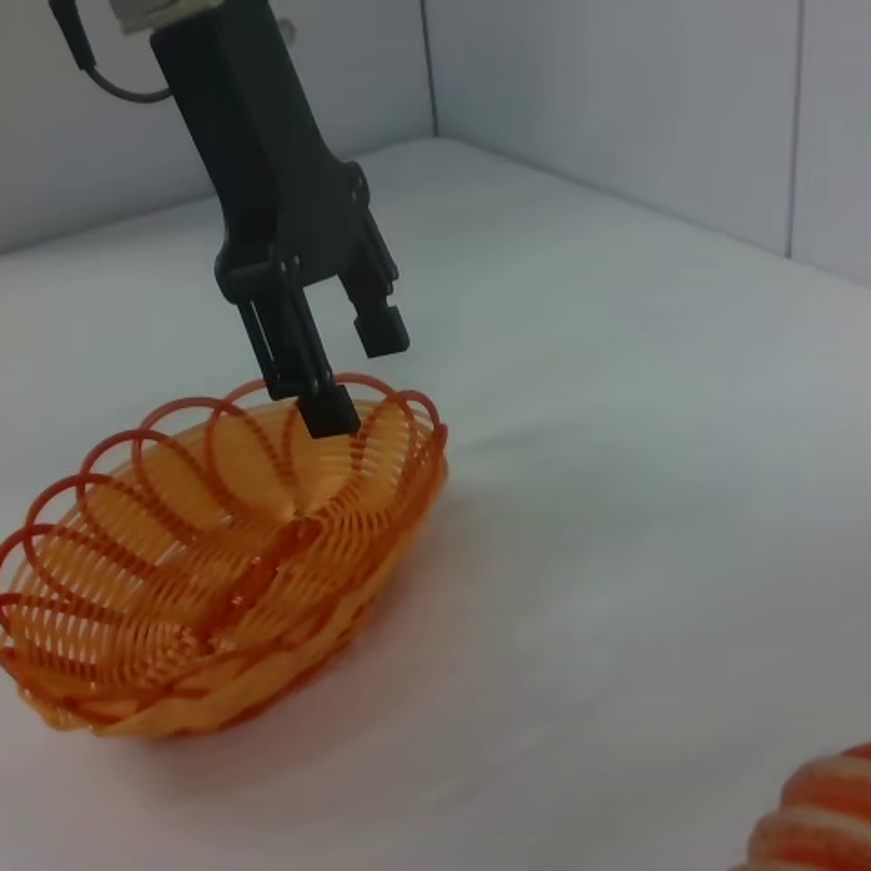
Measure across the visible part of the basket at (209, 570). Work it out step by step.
Real span ≈ 18.4 cm
Edges: (19, 686), (434, 409)
Span in pixels = √((434 − 19)² + (686 − 409)²) = 499 px
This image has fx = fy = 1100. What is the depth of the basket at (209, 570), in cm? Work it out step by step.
Distance = focal length × real span ÷ span in pixels = 1100 × 18.4 ÷ 499 = 40.6 cm
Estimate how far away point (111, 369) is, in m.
0.593
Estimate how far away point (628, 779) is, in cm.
30.4
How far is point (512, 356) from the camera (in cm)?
53.9
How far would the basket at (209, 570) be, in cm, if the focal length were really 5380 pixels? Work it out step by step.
Distance = focal length × real span ÷ span in pixels = 5380 × 18.4 ÷ 499 = 198.4 cm
